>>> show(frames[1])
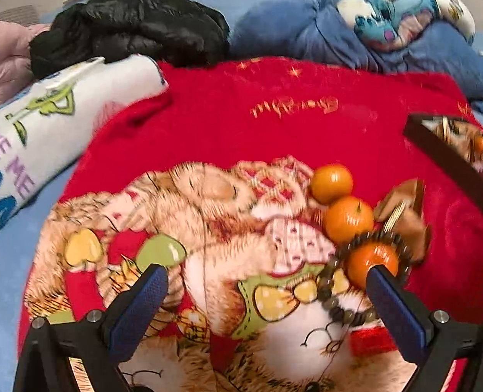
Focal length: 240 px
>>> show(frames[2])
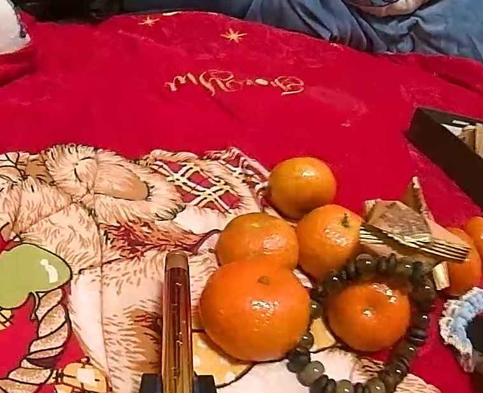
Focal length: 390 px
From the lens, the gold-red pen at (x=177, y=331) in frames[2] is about 0.120 metres away.
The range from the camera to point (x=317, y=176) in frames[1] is 0.197 metres.
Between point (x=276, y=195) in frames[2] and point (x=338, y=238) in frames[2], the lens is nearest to point (x=338, y=238) in frames[2].
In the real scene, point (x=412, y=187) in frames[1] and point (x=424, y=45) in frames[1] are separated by 0.680 metres, point to point.
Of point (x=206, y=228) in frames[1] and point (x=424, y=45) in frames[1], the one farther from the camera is point (x=424, y=45) in frames[1].
